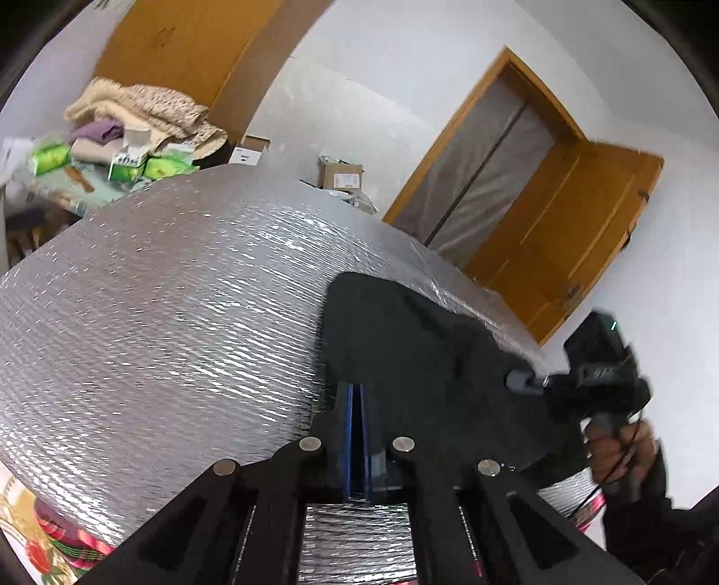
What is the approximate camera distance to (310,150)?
1.302 m

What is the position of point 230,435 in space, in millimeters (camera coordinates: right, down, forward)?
(-65, 62, 121)

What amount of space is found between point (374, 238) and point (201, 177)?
0.340 m

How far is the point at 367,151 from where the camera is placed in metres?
1.326

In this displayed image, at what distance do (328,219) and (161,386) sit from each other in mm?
419

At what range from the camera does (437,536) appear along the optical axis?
4.4 cm

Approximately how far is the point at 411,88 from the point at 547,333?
1.457 metres

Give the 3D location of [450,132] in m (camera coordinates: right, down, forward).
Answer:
(0.535, -1.035, 1.243)

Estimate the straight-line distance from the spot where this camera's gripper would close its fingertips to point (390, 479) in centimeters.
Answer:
6.5

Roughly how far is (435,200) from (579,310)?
46.93 inches

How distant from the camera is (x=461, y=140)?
1.485 meters

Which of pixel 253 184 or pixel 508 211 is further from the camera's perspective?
pixel 508 211

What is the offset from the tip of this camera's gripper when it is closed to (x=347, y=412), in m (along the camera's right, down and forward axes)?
(-0.003, 0.002, -0.029)

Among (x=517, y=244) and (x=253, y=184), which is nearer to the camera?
(x=253, y=184)

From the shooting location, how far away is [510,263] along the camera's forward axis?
155.4cm

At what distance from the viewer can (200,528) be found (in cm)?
4.2

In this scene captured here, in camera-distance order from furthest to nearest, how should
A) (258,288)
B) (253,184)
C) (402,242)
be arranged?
1. (402,242)
2. (253,184)
3. (258,288)

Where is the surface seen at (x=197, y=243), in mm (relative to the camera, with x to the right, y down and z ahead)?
(-150, -67, 223)

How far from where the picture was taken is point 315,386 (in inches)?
7.07

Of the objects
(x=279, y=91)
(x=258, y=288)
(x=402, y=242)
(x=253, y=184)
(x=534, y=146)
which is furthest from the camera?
(x=534, y=146)

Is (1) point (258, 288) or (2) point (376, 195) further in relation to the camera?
(2) point (376, 195)

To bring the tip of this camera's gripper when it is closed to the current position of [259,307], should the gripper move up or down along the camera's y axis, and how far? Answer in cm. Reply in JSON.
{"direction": "up", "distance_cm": 4.1}

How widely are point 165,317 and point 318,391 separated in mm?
114

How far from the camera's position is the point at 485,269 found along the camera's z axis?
1.780m

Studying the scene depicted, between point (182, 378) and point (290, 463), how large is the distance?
98 mm

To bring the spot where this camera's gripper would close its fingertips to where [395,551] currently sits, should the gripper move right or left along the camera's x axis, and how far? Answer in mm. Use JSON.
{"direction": "right", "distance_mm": 22}

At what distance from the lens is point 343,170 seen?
1277 millimetres
